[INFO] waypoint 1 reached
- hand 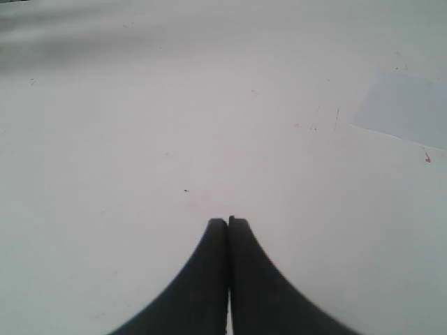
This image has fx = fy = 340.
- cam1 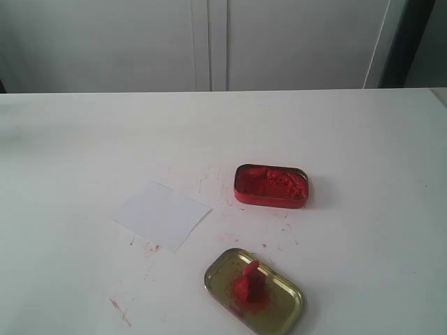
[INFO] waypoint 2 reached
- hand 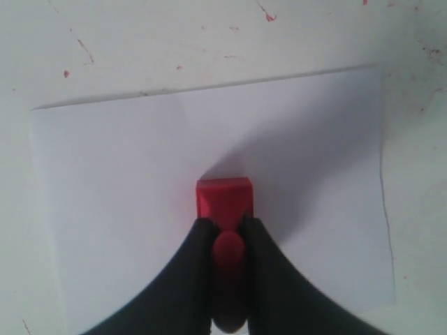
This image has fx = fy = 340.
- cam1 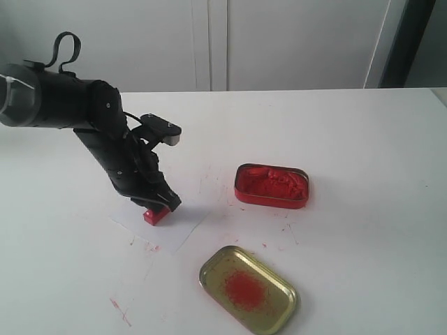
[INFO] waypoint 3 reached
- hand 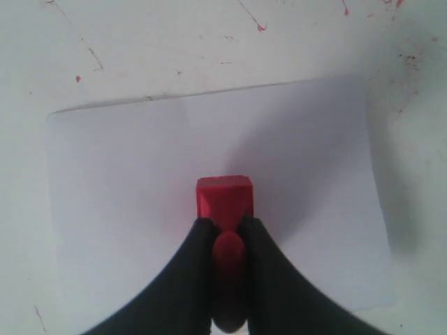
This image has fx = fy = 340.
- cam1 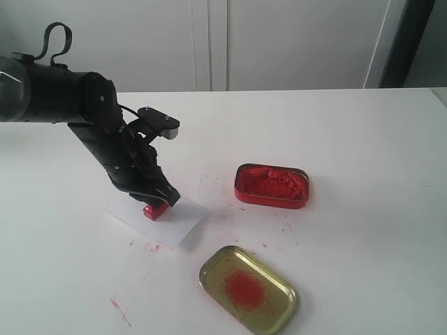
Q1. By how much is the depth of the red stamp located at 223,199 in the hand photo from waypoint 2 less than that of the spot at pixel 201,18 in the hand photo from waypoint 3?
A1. 0.039 metres

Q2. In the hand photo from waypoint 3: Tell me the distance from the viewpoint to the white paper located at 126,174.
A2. Roughly 0.158 metres

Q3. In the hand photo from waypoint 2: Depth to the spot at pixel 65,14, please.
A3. Roughly 0.137 metres

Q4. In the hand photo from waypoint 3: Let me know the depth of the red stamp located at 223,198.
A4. Roughly 0.116 metres

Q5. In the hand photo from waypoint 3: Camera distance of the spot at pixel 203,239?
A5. Roughly 0.098 metres

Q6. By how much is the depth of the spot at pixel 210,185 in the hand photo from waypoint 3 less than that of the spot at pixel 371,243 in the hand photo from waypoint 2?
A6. 0.033 metres

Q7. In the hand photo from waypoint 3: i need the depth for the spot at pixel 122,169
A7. Roughly 0.158 metres

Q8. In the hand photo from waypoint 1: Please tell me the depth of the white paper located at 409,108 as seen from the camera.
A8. Roughly 0.350 metres

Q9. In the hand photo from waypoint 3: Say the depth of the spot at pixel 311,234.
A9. Roughly 0.163 metres

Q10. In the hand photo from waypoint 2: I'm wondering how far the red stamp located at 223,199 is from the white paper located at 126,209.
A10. Roughly 0.050 metres

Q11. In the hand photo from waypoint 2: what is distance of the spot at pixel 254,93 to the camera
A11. Roughly 0.143 metres

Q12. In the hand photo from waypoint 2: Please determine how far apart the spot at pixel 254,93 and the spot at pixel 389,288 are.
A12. Roughly 0.105 metres

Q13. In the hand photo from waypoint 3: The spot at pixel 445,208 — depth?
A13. Roughly 0.166 metres

